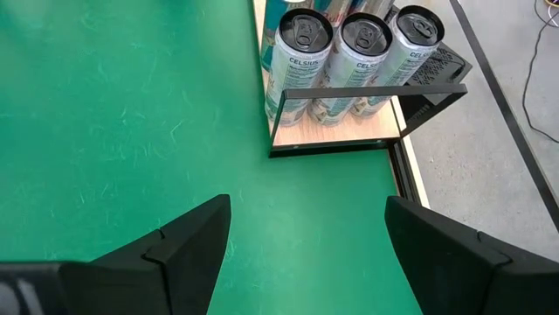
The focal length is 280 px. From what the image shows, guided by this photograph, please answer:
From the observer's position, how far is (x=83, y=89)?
0.43 m

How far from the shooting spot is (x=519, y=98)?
5.470 ft

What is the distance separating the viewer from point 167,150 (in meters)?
0.42

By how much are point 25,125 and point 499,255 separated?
0.54 m

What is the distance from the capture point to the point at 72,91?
0.43m

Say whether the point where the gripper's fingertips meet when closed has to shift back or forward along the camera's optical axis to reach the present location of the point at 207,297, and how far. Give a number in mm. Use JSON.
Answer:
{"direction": "back", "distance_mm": 24}

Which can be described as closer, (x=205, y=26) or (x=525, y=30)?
(x=205, y=26)

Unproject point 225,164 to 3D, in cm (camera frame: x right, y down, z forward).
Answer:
(-8.4, 0.7, 42.6)

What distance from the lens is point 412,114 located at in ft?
1.30

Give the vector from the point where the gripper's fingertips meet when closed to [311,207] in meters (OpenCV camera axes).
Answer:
(0.033, 0.053, 0.312)

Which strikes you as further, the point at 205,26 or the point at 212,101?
the point at 205,26

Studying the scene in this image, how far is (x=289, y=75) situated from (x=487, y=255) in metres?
0.26

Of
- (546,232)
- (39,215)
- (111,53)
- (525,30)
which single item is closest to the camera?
(39,215)

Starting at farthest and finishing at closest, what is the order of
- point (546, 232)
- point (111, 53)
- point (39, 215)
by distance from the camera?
1. point (546, 232)
2. point (111, 53)
3. point (39, 215)

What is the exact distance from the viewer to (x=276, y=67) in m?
0.30

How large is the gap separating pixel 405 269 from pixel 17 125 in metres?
0.53

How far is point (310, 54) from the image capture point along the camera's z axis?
0.27 m

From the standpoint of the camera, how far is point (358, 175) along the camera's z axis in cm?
45.0

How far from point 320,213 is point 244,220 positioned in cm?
11.3

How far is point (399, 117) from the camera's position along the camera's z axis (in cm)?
44.3

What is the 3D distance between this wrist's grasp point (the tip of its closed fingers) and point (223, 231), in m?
0.03

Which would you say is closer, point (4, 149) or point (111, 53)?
point (4, 149)

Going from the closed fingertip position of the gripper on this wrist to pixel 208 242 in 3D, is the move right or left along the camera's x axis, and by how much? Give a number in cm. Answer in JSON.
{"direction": "left", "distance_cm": 3.2}

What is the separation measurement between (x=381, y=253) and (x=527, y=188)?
5.022 ft

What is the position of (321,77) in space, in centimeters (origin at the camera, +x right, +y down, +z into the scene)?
(4.6, -9.5, 33.1)

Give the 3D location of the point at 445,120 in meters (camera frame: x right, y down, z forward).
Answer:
(0.888, -0.211, 1.535)
